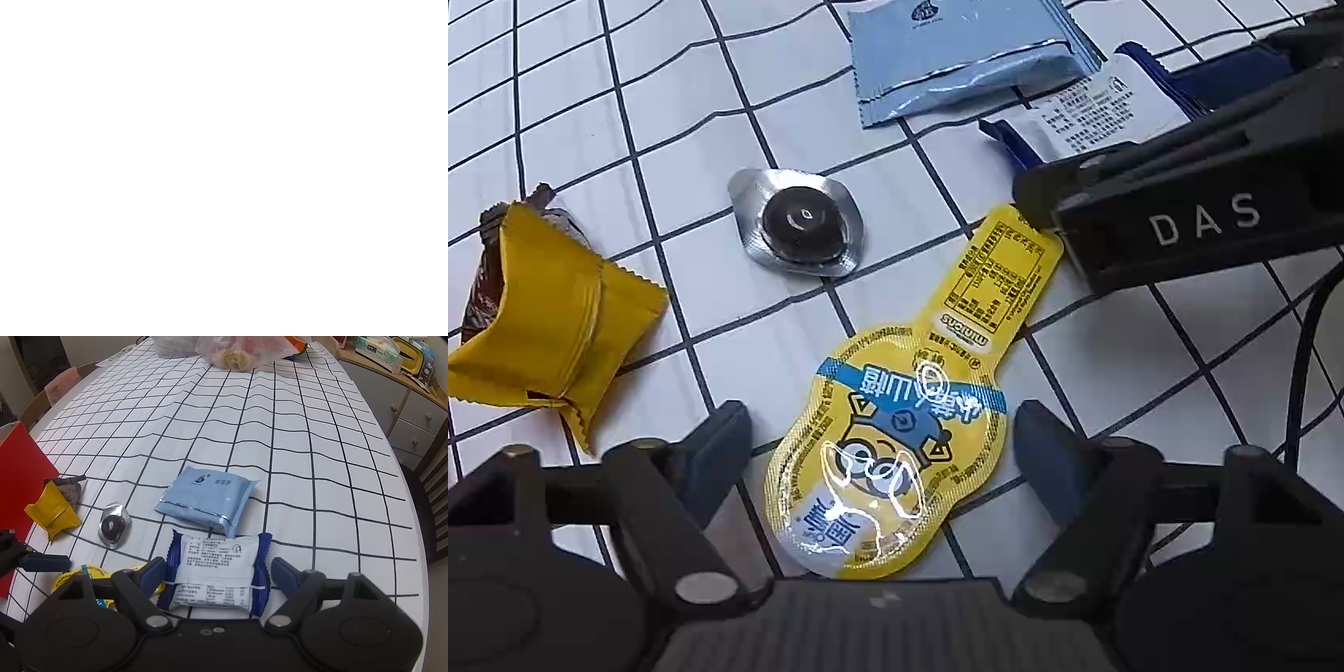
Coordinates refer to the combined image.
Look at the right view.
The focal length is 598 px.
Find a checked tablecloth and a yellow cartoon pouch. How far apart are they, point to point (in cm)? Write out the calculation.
Checked tablecloth: at (650, 18), depth ≈ 23.1 cm
Yellow cartoon pouch: at (912, 375), depth ≈ 15.9 cm
Difference in the image plane ≈ 17.7 cm
Depth difference = 23.1 - 15.9 = 7.2 cm
Straight-line distance = √(difference in the image plane² + depth difference²) = √(17.7² + 7.2²) = 19.1 cm
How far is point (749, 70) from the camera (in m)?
0.22
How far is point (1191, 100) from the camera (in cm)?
18.9
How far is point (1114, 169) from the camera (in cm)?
12.1
